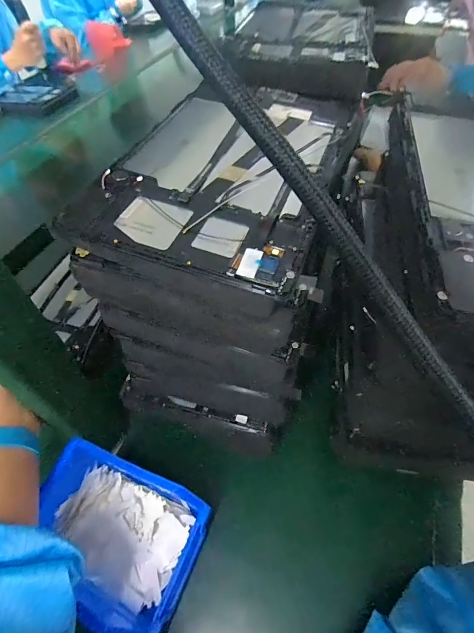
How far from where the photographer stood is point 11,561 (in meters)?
0.208

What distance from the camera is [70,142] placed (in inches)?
46.98

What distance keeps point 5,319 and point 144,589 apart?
260 millimetres

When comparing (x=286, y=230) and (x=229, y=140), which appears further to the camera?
(x=229, y=140)

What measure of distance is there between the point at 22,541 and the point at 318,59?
46.3 cm

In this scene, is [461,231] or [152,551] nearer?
[461,231]

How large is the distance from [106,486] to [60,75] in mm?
1405

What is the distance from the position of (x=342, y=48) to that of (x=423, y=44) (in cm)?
89.3

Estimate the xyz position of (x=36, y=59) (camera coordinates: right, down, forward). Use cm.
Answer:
(-57.6, -73.5, 101.1)

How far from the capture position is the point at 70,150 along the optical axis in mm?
1208

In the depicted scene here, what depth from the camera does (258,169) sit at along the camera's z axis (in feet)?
0.851

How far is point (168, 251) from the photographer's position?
8.21 inches

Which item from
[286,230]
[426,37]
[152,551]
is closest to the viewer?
[286,230]

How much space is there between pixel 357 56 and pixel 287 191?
0.679 feet

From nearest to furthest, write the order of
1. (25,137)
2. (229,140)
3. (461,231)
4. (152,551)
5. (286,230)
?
(461,231) < (286,230) < (229,140) < (152,551) < (25,137)

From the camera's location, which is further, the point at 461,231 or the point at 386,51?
the point at 386,51

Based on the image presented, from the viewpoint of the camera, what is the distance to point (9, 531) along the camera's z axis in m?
0.215

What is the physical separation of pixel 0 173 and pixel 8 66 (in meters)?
0.299

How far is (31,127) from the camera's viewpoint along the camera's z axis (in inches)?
43.93

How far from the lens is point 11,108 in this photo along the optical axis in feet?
3.479

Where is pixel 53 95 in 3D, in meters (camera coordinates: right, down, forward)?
(-0.545, -0.655, 1.045)

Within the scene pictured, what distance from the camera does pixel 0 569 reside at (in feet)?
0.670

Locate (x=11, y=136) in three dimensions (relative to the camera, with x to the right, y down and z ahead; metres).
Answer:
(-0.701, -0.557, 1.095)
